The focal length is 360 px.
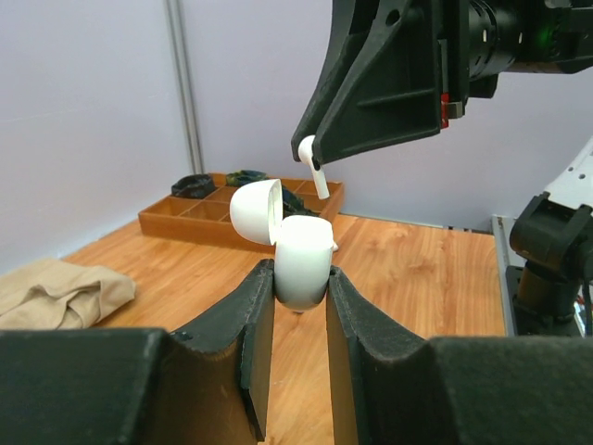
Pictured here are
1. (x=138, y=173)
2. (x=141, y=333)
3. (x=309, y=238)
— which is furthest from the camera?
(x=138, y=173)

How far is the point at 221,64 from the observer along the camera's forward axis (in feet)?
2.772

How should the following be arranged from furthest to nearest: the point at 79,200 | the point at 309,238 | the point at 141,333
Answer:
1. the point at 79,200
2. the point at 309,238
3. the point at 141,333

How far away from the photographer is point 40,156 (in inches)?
23.95

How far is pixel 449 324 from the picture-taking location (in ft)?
1.508

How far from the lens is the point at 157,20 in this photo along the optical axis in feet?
2.611

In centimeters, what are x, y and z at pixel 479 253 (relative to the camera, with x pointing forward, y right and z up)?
(61.7, 30.4, -4.8)

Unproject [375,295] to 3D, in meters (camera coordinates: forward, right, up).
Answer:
(0.518, 0.105, -0.099)

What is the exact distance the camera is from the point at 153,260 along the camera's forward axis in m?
0.622

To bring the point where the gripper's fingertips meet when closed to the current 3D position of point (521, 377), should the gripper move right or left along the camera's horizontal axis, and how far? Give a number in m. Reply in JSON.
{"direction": "right", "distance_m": 0.020}

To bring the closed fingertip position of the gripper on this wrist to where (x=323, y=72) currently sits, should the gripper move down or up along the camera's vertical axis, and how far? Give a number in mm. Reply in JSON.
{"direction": "up", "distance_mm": 105}

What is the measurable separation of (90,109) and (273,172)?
1.350 feet

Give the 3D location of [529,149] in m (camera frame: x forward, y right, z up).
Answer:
(0.682, 0.433, 0.145)

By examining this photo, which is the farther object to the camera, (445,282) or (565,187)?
(445,282)

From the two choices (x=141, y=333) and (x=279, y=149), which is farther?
(x=279, y=149)

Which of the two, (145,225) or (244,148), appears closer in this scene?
(145,225)

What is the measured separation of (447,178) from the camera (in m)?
0.758

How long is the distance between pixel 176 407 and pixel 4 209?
70.0 centimetres

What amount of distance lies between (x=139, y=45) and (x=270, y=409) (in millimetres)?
761

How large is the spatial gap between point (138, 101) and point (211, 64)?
0.196 meters

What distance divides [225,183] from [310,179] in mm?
207

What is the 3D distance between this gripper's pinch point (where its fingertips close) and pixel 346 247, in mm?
503

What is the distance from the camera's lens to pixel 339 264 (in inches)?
23.51

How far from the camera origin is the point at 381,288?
535 mm

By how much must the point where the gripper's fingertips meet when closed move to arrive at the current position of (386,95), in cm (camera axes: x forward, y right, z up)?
(4.5, 4.6, 8.8)

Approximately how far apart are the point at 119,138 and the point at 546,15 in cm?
74.3

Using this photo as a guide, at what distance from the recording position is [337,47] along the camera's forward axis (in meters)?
0.203
